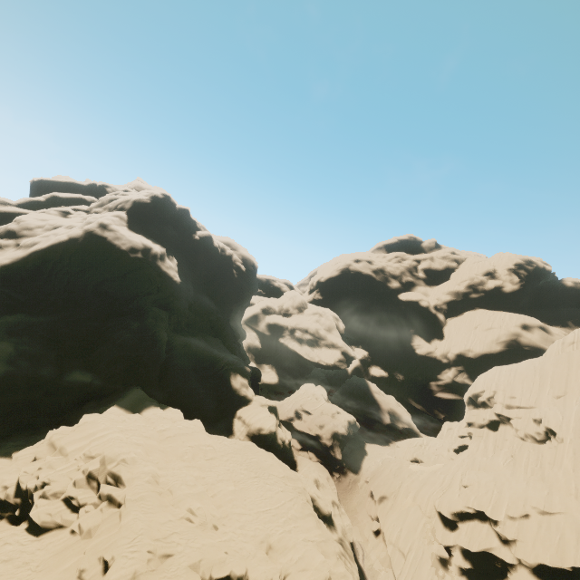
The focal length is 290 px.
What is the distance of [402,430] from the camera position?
7381 centimetres

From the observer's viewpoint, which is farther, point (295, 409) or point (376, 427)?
point (376, 427)

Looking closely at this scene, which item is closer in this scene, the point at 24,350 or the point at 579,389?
the point at 24,350

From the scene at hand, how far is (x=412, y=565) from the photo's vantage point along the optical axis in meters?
33.6

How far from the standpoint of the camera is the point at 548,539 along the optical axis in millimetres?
27359

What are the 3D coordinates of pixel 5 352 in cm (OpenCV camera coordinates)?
(-2650, 579, 2705)

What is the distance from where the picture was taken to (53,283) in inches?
1389

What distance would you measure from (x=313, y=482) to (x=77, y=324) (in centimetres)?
3565

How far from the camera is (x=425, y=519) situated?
38250 mm

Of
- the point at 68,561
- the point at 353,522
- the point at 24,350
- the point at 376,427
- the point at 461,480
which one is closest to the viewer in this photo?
the point at 68,561

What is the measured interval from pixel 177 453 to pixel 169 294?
24884 mm

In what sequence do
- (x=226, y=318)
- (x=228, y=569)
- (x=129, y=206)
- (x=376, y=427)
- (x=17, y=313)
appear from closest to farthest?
(x=228, y=569) → (x=17, y=313) → (x=129, y=206) → (x=226, y=318) → (x=376, y=427)

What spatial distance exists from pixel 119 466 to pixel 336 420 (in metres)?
46.4

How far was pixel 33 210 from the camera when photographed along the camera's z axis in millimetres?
45719

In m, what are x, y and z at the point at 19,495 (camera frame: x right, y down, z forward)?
(-16.82, 12.76, 18.03)

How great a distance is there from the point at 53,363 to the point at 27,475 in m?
14.8

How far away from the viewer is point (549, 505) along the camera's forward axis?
30.6 metres

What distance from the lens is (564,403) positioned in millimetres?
42188

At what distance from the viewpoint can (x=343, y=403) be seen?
78.4 m

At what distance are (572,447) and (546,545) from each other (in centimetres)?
1361

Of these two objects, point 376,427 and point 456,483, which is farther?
point 376,427

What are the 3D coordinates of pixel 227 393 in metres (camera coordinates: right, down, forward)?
(-9.54, 15.71, 43.91)

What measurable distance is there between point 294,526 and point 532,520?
25785 mm
